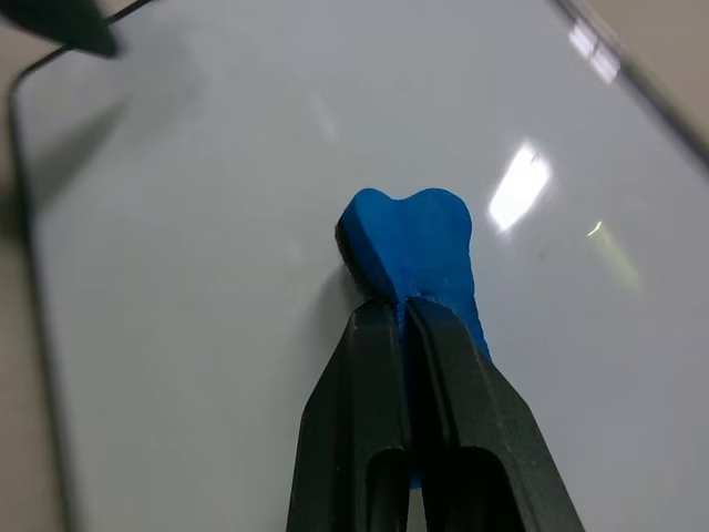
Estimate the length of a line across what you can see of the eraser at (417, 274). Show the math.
Actual size: about 2.9 cm
Opposite edges: (361, 283), (471, 267)
Size in pixels = sqrt((471 - 361)^2 + (283 - 267)^2) = 111 px
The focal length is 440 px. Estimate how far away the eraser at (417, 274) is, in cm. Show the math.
Depth = focal length * actual size / size in pixels = 440 * 2.9 / 111 = 11.5 cm
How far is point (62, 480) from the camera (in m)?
0.118
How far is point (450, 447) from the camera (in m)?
0.060
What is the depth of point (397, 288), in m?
0.099
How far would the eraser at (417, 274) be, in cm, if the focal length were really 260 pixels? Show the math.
Depth = focal length * actual size / size in pixels = 260 * 2.9 / 111 = 6.8 cm
